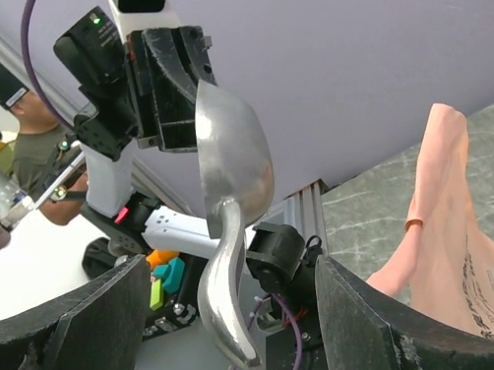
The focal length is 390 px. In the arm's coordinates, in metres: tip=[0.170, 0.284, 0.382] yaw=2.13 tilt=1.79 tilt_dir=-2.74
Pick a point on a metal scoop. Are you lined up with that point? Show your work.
Metal scoop: at (233, 153)
Where the gripper would land if it went straight down: below the image
Error right in the image ≈ 0.006 m
Error up in the image ≈ 0.070 m
Image right, in the arm's axes = (cos(yaw), sin(yaw)) = (cos(2.13), sin(2.13)) = (-0.531, 0.848)
Image up, in the arm's axes = (-sin(yaw), cos(yaw)) = (-0.848, -0.531)
Move = error right × image right + error up × image up = 0.006 × (-0.531, 0.848) + 0.070 × (-0.848, -0.531) = (-0.063, -0.032) m
Goal = tip + move = (0.170, 0.284) + (-0.063, -0.032) = (0.107, 0.252) m
Length of the move = √((-0.063)² + (-0.032)²) = 0.071 m
Lined up (within 0.02 m)? 0.071 ≥ 0.02, so no
